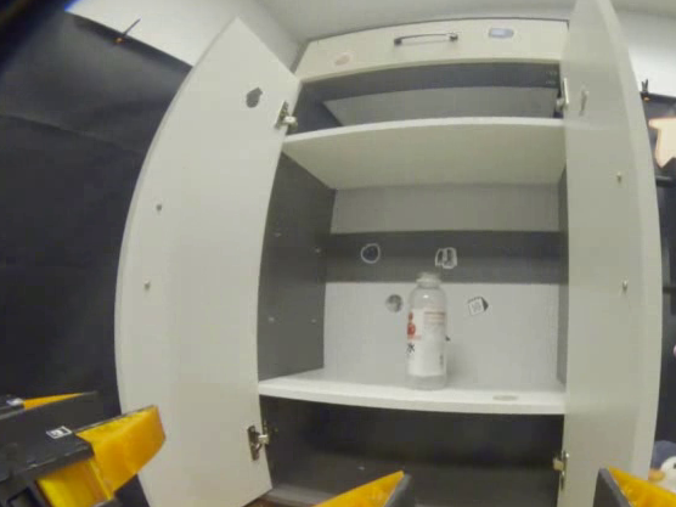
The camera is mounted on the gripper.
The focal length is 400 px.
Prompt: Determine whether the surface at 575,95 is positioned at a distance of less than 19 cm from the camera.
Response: No

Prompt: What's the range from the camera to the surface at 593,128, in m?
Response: 0.332 m

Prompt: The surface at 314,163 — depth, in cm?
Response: 73.2 cm

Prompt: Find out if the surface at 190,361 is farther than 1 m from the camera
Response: No

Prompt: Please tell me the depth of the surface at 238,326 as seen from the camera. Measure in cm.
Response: 55.9 cm

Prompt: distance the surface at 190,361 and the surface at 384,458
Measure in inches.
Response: 20.8 in

